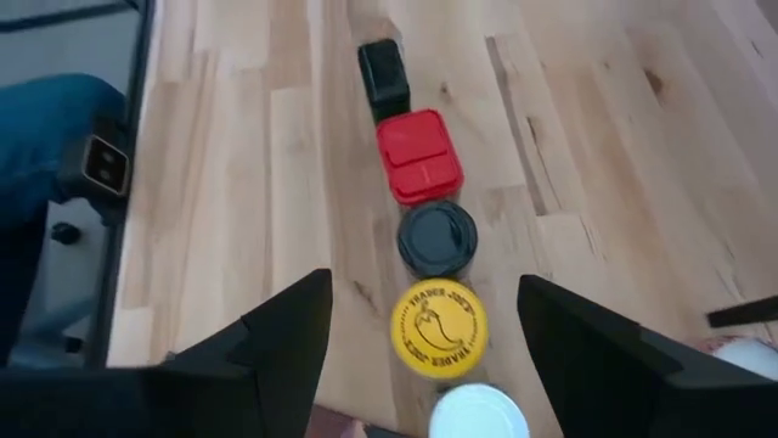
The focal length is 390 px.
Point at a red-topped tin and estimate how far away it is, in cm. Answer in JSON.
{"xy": [419, 158], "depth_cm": 25.9}
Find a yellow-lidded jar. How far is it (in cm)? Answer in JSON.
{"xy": [439, 315], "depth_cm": 19.6}
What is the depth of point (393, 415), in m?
0.279
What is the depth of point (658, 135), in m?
0.334
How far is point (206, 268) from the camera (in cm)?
33.7
